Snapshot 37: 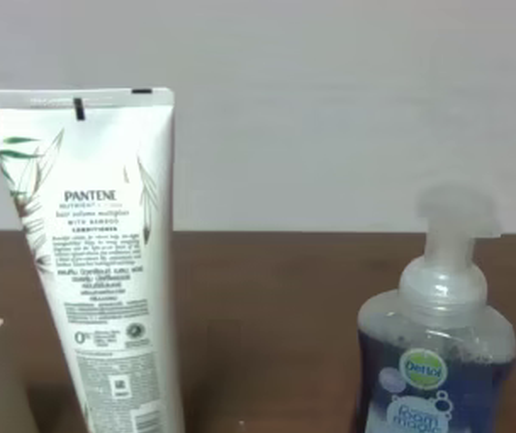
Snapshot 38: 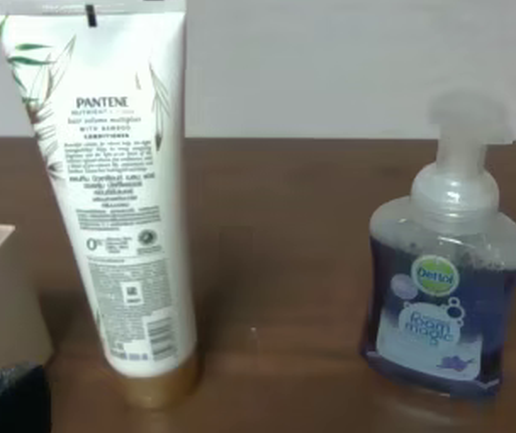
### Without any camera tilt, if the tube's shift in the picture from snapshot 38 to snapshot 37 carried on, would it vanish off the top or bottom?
Bottom.

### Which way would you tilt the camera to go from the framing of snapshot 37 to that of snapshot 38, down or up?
Down.

